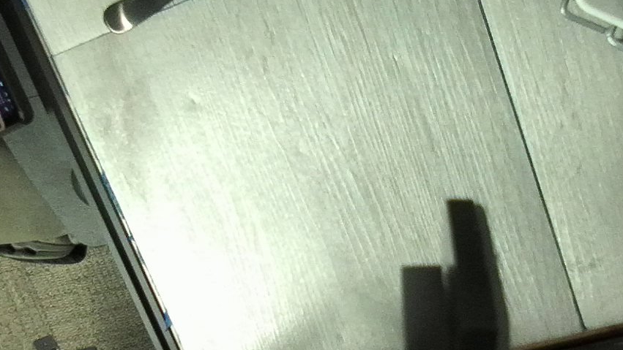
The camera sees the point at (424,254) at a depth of 22 inches.
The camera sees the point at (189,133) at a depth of 23 inches.
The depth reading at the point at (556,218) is 20 inches.
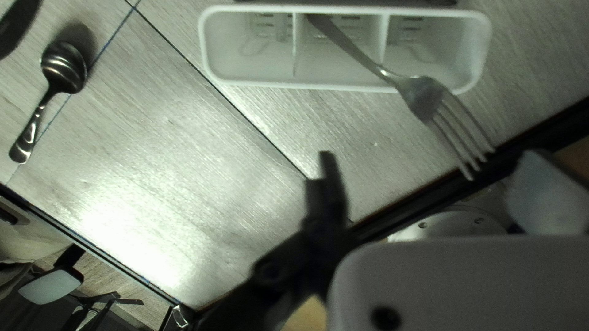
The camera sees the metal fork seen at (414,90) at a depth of 7 inches.
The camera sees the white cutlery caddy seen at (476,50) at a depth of 7 inches.
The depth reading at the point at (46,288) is 35 inches.
